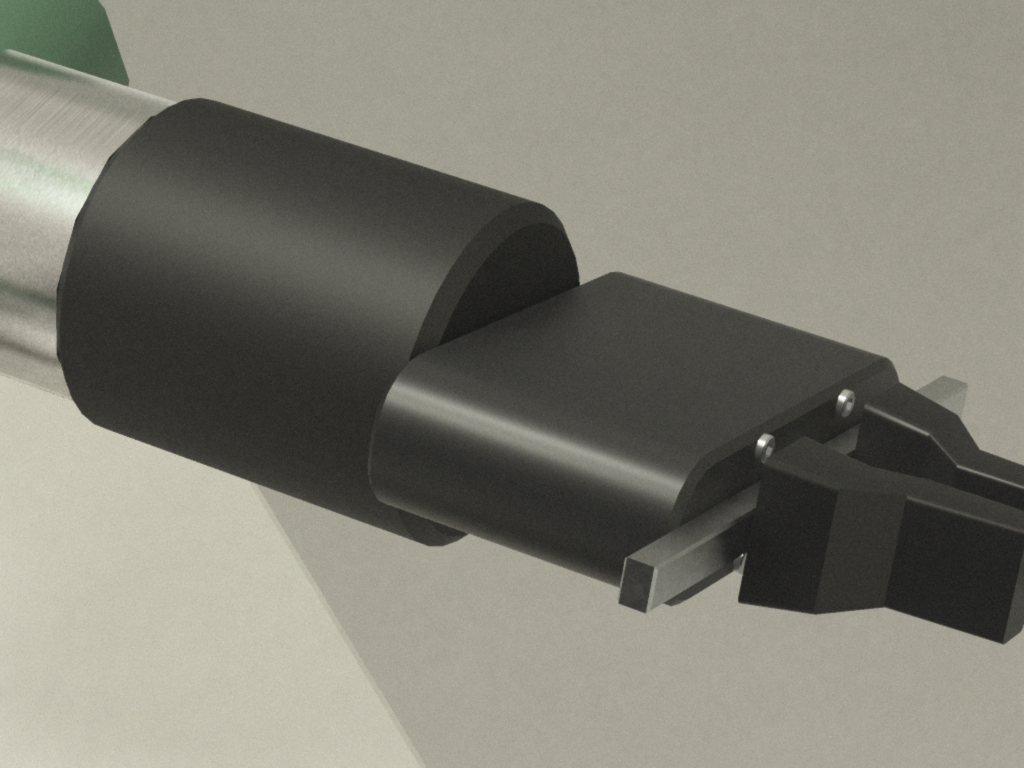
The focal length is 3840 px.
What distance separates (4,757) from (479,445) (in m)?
0.249

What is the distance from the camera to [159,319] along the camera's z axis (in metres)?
0.689

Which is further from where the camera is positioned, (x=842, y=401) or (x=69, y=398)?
(x=69, y=398)

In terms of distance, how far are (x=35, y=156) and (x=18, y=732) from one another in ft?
0.649

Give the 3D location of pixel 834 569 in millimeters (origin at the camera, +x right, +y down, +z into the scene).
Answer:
(54, 31, 643)

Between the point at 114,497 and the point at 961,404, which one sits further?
the point at 114,497

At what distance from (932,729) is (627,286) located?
107.6cm

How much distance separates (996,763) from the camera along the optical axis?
1748 millimetres

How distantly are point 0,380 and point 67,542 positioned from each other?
5.9 centimetres

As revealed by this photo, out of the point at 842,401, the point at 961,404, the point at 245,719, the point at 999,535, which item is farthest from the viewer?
the point at 245,719

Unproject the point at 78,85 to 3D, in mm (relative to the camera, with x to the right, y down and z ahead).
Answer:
(-82, -56, 724)

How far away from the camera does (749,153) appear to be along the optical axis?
6.746 ft

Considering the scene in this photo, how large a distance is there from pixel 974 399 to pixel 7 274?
1.256 m

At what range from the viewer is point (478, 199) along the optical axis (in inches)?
27.01

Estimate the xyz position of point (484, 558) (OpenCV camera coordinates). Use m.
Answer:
(-0.013, 0.084, 1.841)

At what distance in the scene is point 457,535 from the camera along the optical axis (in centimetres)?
69.9

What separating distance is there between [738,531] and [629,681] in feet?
3.776

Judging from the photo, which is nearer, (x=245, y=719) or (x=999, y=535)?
(x=999, y=535)

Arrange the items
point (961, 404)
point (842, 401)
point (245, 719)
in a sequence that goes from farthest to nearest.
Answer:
point (245, 719) → point (961, 404) → point (842, 401)

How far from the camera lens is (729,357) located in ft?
2.247

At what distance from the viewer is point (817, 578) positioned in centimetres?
64.3

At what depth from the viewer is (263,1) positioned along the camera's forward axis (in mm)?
2151

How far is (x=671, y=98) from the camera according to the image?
6.855 feet
